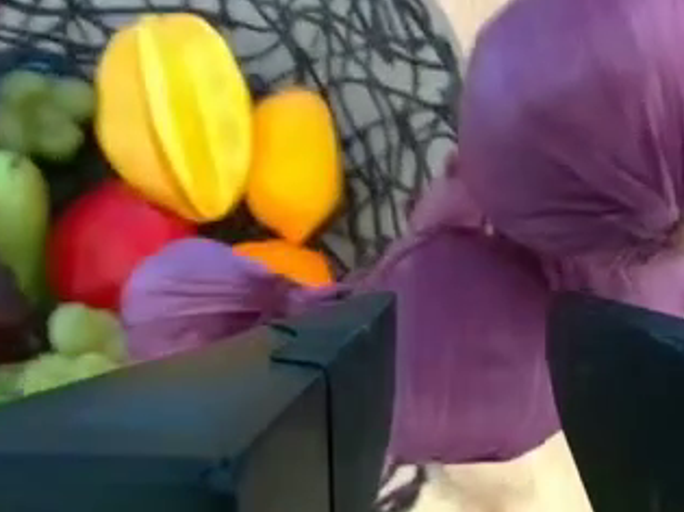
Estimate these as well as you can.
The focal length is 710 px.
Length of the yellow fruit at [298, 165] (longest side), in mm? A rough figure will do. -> Approximately 76 mm.
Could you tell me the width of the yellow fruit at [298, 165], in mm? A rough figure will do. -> Approximately 42 mm.
